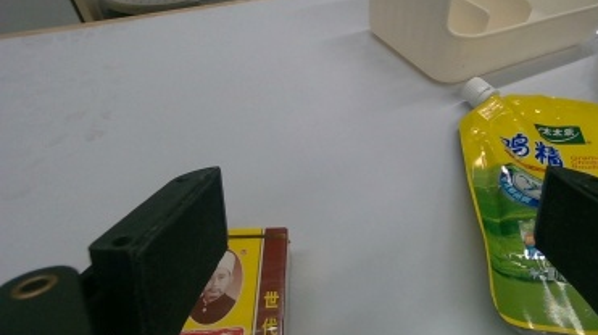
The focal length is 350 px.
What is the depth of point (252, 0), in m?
0.41
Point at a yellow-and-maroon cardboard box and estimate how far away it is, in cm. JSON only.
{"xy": [236, 321], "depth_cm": 13.5}
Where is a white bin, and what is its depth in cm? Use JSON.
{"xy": [471, 20], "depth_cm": 28.1}
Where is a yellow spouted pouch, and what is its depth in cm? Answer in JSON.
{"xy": [527, 132], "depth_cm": 24.5}
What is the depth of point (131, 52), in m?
0.32
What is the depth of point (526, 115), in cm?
26.4
